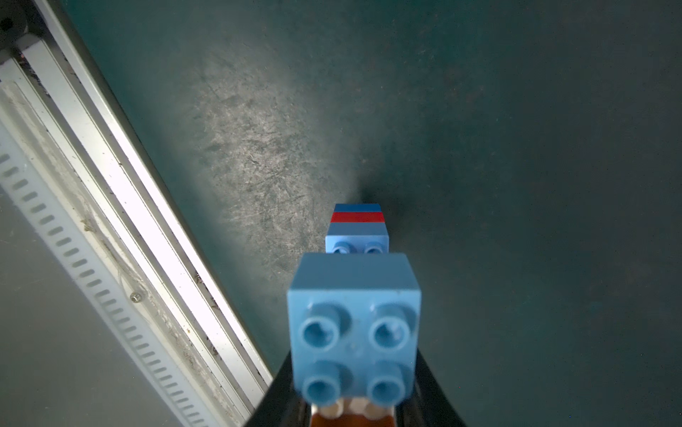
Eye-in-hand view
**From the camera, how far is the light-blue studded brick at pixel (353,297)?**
5.7 cm.

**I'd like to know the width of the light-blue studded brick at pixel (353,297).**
3.1 cm.

